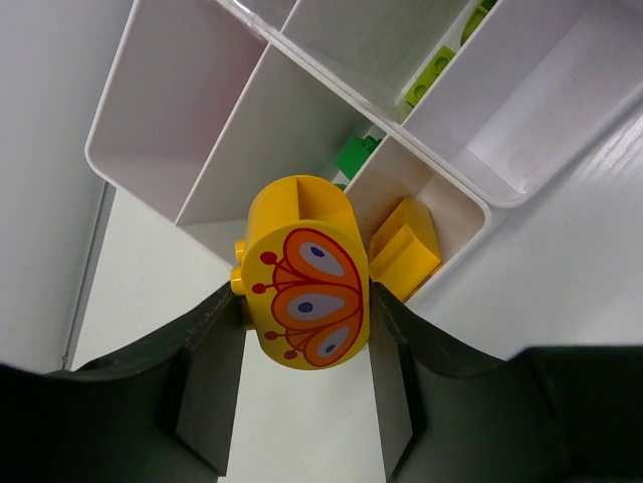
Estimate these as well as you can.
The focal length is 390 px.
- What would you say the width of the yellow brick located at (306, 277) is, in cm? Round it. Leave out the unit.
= 4
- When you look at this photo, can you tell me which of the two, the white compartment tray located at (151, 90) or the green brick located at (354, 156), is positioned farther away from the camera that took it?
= green brick
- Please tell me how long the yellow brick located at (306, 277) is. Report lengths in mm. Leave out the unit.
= 68
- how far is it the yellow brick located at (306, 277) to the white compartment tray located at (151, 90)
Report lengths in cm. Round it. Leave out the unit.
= 12
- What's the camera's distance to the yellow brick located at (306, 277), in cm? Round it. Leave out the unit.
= 12
